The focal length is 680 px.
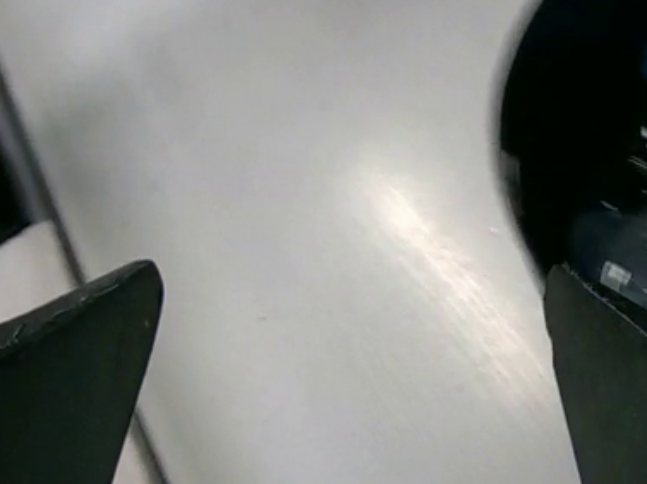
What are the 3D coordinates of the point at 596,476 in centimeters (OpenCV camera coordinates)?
(4.6, 4.0, 11.3)

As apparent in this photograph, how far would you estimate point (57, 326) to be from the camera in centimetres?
10.9

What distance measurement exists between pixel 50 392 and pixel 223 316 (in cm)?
40.7

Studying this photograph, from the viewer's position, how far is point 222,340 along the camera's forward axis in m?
0.51

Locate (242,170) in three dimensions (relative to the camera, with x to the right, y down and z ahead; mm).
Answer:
(-65, -59, 554)

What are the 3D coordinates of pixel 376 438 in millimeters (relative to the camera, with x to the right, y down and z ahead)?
(35, 125, 439)

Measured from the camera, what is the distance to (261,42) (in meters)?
0.60

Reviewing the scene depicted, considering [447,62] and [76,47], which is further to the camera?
[76,47]

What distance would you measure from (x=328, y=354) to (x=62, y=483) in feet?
1.19

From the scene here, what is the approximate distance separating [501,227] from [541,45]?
23.8cm

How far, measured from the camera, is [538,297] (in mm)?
431

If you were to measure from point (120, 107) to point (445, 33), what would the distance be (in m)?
0.31

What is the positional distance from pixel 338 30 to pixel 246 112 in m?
0.11

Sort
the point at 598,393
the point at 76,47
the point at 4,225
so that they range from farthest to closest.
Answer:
the point at 76,47
the point at 4,225
the point at 598,393

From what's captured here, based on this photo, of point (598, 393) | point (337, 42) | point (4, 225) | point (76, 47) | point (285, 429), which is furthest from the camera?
point (76, 47)

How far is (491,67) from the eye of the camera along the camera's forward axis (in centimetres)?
50.4

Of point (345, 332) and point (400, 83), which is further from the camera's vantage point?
point (400, 83)

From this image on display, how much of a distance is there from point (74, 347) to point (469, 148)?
1.342 ft

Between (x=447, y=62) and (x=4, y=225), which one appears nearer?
(x=447, y=62)

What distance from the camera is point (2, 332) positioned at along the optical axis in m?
0.11

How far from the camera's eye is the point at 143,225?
572 mm

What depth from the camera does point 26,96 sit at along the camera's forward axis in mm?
688

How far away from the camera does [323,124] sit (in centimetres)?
54.2
